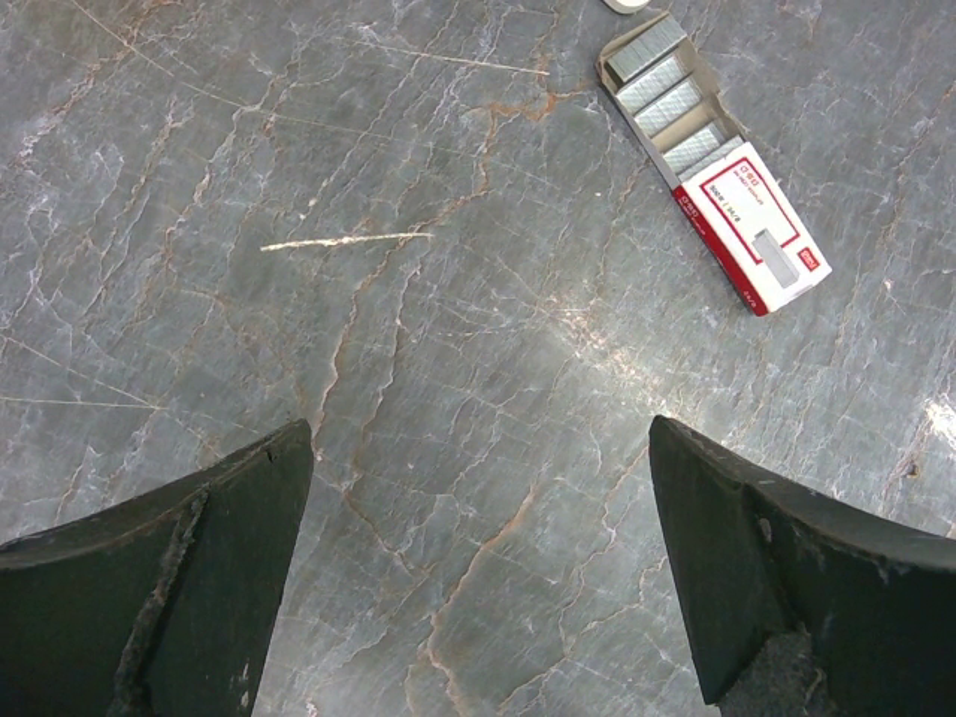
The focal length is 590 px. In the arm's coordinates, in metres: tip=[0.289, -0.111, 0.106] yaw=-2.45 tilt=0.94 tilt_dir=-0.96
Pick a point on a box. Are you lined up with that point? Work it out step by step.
Box: at (655, 75)
Spot straight below the gripper: (454, 421)
Error right in the picture ≈ 0.089 m
Error up in the picture ≈ 0.153 m
Picture right, in the arm's axes = (cos(yaw), sin(yaw)) = (cos(-2.45), sin(-2.45)) = (-0.770, -0.638)
Picture up, in the arm's axes = (-sin(yaw), cos(yaw)) = (0.638, -0.770)
Move = error right * picture right + error up * picture up = 0.089 * (-0.770, -0.638) + 0.153 * (0.638, -0.770) = (0.029, -0.175) m
Target = tip + move = (0.289, -0.111) + (0.029, -0.175) = (0.318, -0.286) m
Distance to move = sqrt(0.029^2 + (-0.175)^2) = 0.177 m
Lined up (within 0.02 m)? 0.177 >= 0.02, so no
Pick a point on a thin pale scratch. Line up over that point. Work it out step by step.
Thin pale scratch: at (410, 235)
Spot straight below the gripper: (454, 421)
Error right in the picture ≈ -0.019 m
Error up in the picture ≈ 0.078 m
Picture right, in the arm's axes = (cos(yaw), sin(yaw)) = (cos(-2.45), sin(-2.45)) = (-0.770, -0.638)
Picture up, in the arm's axes = (-sin(yaw), cos(yaw)) = (0.638, -0.770)
Move = error right * picture right + error up * picture up = -0.019 * (-0.770, -0.638) + 0.078 * (0.638, -0.770) = (0.064, -0.048) m
Target = tip + move = (0.289, -0.111) + (0.064, -0.048) = (0.353, -0.159) m
Distance to move = sqrt(0.064^2 + (-0.048)^2) = 0.080 m
Lined up before moving (within 0.02 m)? 0.080 >= 0.02, so no
